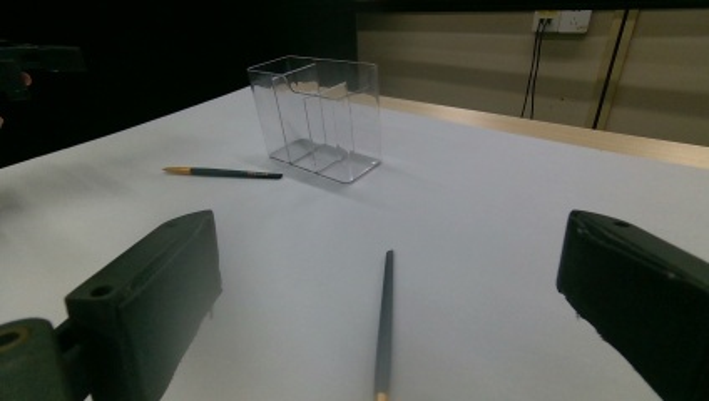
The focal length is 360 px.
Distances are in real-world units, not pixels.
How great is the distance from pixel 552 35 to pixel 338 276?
4.731 ft

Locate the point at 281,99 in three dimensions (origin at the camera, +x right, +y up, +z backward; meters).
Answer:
(-0.070, 0.097, -0.350)

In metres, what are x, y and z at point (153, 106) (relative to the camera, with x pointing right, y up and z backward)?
(-0.442, 0.206, -0.795)

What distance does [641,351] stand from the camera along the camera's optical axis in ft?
0.207

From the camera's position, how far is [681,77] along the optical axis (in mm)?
1162

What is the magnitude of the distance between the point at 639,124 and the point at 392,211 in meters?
1.417

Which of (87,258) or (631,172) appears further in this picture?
(631,172)

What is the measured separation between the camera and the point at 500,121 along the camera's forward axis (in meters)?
0.496

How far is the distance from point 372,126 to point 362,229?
11.3 centimetres

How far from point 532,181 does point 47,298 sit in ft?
1.302

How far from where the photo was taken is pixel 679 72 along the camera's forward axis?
115.8 cm

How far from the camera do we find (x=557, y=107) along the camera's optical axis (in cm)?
141.5

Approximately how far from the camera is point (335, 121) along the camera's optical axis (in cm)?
31.5

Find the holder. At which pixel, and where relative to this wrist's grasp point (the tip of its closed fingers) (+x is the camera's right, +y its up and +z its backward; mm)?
[320,117], offset (-39, 80, -213)

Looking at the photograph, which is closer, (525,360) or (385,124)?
(525,360)

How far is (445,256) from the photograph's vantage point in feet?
0.844

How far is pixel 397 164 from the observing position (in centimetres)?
37.7

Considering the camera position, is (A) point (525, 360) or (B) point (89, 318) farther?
(A) point (525, 360)
